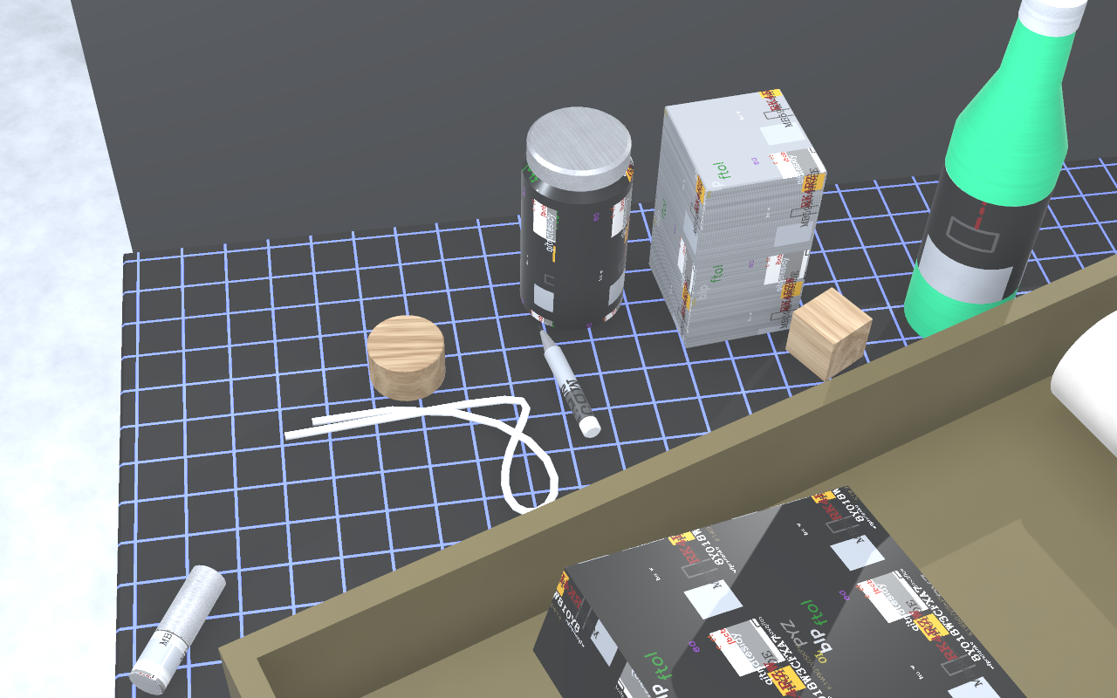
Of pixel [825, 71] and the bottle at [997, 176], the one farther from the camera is pixel [825, 71].
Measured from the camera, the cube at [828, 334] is 86.7 cm away.
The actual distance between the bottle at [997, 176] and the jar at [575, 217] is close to 22.3 cm.
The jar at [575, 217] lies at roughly 83.3 cm from the camera.
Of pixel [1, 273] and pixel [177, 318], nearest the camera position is pixel [177, 318].
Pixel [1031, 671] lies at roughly 75.9 cm from the camera.
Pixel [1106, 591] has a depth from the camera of 79.2 cm.
